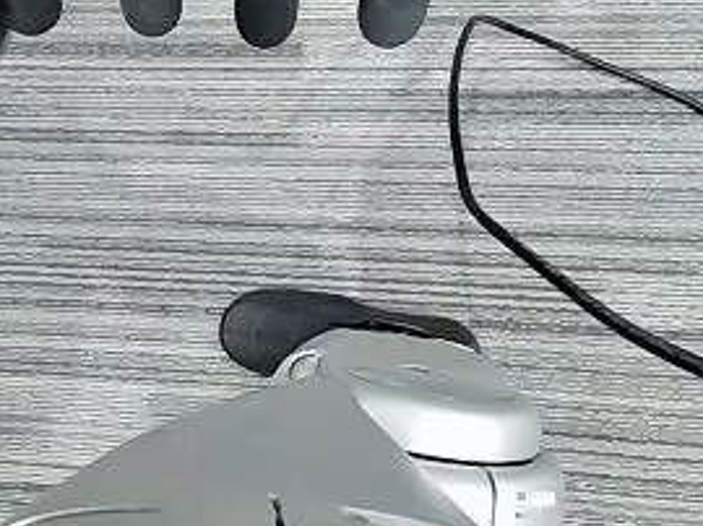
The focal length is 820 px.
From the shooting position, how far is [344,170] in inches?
24.69

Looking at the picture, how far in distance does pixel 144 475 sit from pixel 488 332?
0.485 metres

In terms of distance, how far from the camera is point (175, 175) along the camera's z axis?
623 millimetres

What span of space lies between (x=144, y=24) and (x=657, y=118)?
0.521m

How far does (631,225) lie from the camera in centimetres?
63.6

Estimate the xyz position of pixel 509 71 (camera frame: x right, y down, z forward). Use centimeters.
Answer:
(11.2, -14.1, 62.8)

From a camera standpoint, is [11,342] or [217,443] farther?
[11,342]

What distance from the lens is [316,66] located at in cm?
62.3

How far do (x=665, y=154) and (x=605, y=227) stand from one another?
0.066 m

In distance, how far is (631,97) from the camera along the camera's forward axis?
632 millimetres

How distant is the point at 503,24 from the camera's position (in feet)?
2.053

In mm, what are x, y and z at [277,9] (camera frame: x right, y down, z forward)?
(-17, -59, 190)

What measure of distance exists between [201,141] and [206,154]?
11mm

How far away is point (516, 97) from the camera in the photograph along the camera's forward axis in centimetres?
62.9

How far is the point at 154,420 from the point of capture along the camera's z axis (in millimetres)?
630

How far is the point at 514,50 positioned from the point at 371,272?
0.192 metres

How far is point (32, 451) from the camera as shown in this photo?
0.630 metres

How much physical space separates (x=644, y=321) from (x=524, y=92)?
18.4 cm

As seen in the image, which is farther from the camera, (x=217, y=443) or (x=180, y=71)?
(x=180, y=71)

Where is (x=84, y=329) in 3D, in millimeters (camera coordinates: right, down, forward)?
(-209, 53, 626)

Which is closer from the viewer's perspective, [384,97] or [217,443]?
[217,443]
